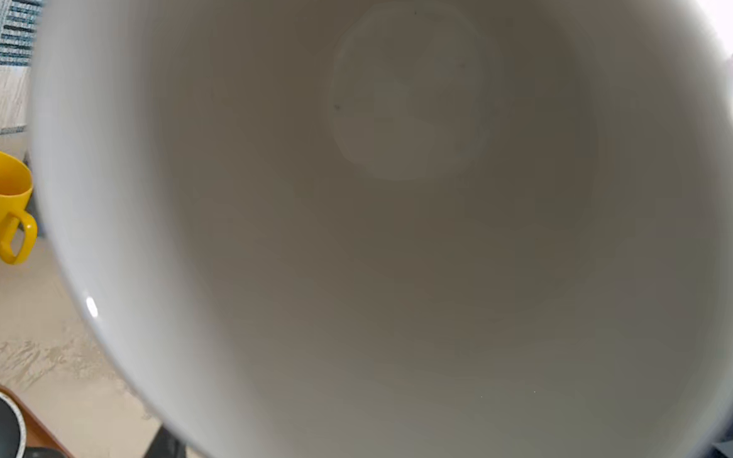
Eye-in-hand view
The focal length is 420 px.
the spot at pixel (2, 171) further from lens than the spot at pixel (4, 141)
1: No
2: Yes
1
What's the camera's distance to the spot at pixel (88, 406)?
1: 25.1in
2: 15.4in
2
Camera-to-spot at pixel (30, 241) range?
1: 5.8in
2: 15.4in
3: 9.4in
2
